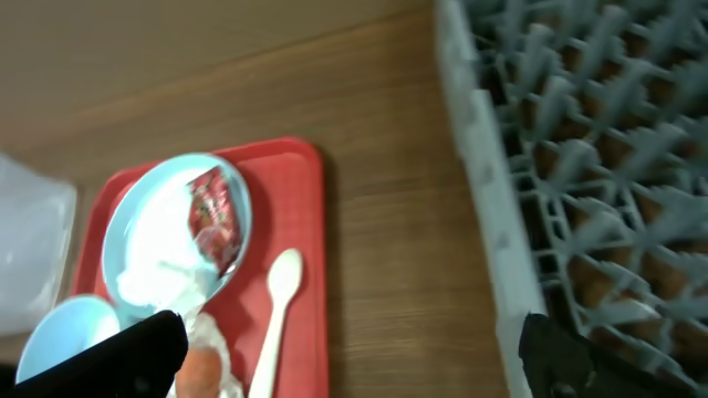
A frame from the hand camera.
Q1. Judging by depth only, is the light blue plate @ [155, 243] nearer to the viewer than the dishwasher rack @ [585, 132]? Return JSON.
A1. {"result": false}

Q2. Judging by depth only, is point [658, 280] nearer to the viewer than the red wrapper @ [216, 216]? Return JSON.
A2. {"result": true}

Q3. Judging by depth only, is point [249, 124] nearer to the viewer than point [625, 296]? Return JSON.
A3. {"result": false}

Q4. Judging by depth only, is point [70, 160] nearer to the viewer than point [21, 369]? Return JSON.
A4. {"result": false}

